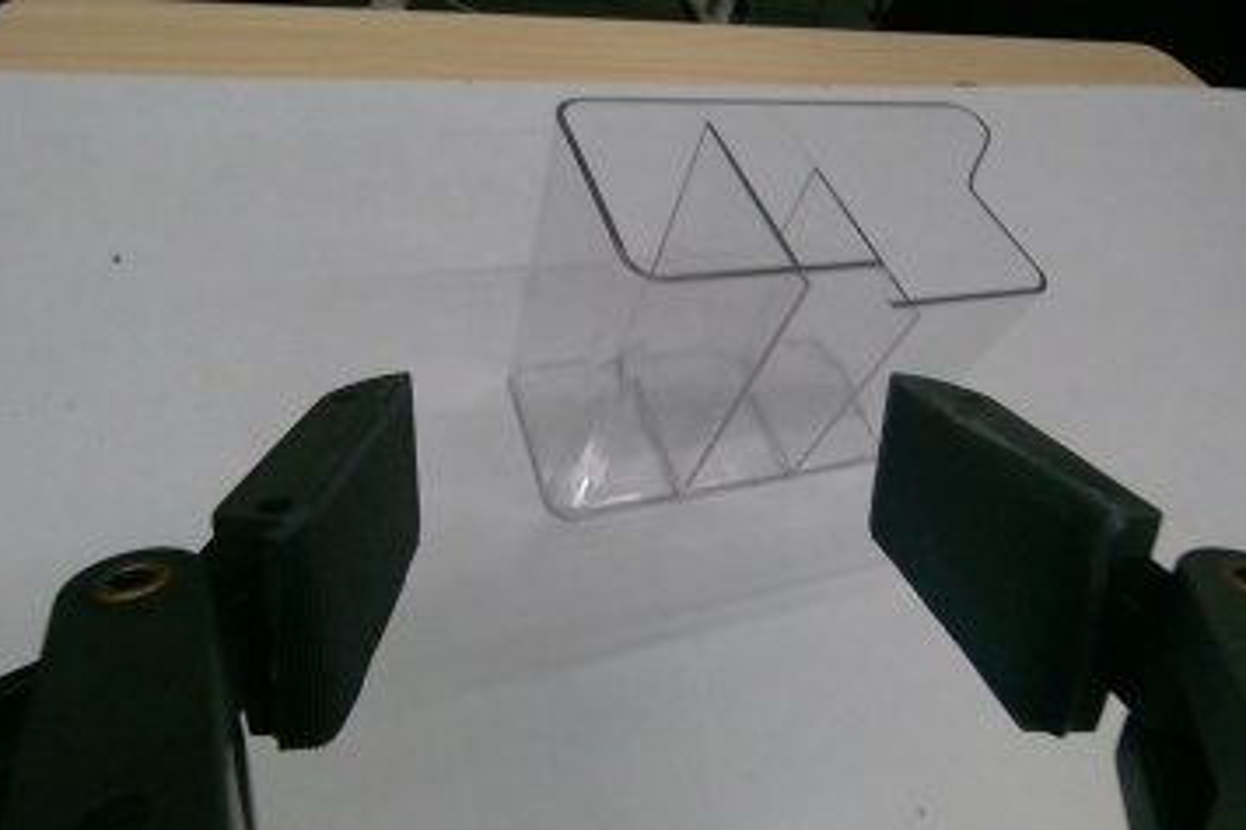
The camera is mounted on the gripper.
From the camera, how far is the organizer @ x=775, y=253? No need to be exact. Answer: Its depth is about 18 cm.
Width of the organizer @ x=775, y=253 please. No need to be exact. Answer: Approximately 14 cm.
